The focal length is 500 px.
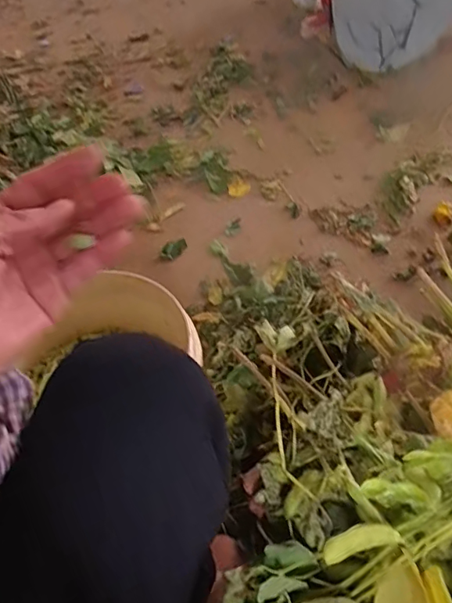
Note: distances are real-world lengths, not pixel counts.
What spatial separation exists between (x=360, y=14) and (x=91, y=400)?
140.1 cm

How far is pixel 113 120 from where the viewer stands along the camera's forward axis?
1.309 m

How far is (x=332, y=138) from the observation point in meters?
1.172

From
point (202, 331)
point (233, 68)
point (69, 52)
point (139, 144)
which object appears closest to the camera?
point (202, 331)

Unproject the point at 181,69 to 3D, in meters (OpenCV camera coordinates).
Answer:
(-0.131, -0.670, 1.478)

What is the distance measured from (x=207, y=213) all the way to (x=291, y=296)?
0.374 m

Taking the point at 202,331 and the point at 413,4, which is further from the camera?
the point at 413,4

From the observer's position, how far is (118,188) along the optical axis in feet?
0.909

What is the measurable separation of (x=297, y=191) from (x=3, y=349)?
0.884 meters

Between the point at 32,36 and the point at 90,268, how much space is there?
1.753 m

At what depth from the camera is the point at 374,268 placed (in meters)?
0.892

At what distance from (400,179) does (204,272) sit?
0.446 meters

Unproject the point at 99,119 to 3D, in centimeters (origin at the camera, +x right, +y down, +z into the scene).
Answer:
(-32.2, -46.2, 128.9)

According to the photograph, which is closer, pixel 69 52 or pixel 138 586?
pixel 138 586

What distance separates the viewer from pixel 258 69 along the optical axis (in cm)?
145.3

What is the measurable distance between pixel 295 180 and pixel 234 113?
31.4cm

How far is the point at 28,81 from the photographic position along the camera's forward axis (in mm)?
1471

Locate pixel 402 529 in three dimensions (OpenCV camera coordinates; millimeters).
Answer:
(104, 135, 293)

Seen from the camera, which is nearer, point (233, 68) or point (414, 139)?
point (414, 139)

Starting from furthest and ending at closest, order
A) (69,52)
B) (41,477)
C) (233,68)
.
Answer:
(69,52) → (233,68) → (41,477)

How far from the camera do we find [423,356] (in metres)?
0.426

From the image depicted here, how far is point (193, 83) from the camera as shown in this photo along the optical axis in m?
1.418

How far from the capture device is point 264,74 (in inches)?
56.65
